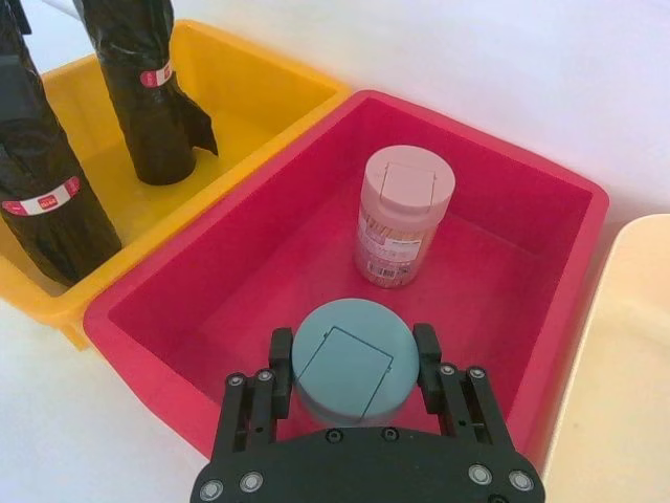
Please determine how far apart the surface at (385, 201) and the surface at (127, 17) are.
17.3 cm
Is there a grey-lidded jar in view? Return a boolean.
true
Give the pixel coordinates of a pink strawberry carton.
No pink strawberry carton in view, so I can't say.
What's the range from the camera to the surface at (434, 69)?
28.1 cm
How far off is the pink jar at (403, 220) from whoever took this picture?
21.8 cm
Roughly how far is the surface at (243, 166) from the garbage bag at (43, 200) in the actual scene?
10.2 cm
Work out how far the flapped roll at (147, 105) is from the camera's viewpoint.
26.5 cm
